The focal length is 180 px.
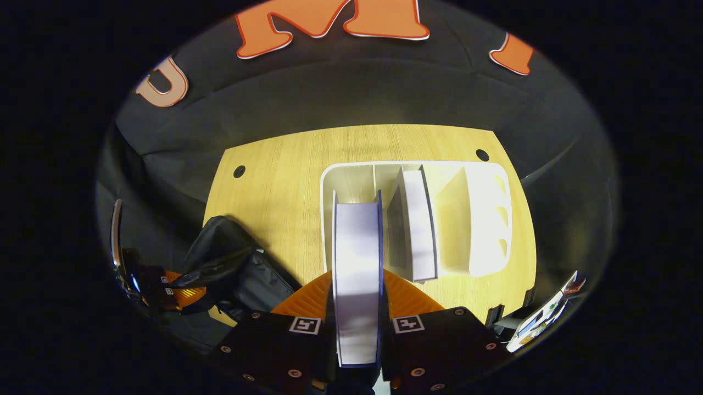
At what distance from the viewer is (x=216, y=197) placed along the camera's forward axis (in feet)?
1.665

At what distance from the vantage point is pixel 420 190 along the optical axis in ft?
0.700

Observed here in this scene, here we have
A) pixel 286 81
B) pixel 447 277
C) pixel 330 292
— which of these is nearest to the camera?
pixel 330 292

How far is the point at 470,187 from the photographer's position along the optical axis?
26.0 cm

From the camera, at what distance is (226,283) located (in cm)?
34.3

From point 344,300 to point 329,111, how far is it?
19.42 inches

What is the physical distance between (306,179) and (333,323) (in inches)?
17.79

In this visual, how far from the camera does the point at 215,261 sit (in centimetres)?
35.0

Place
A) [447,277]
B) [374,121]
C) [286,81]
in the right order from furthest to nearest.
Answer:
[374,121], [447,277], [286,81]

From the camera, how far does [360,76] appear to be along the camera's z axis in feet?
0.957

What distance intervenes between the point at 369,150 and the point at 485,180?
12.98 inches

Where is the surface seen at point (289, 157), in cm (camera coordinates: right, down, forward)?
(-19.9, -16.3, 52.0)

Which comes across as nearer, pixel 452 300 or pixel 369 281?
pixel 369 281

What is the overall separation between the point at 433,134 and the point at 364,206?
0.506 meters

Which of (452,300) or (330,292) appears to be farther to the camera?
(452,300)

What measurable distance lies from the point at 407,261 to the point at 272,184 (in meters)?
0.450

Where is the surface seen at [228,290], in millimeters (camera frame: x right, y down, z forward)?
(-352, 284, 352)

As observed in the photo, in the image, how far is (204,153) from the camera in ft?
1.816

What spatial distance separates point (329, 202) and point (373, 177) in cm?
9.2

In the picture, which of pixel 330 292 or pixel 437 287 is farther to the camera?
pixel 437 287

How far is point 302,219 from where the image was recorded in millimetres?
445

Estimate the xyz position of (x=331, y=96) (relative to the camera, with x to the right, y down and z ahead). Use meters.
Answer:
(-0.051, -0.298, 0.363)

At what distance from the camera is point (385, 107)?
0.409 metres
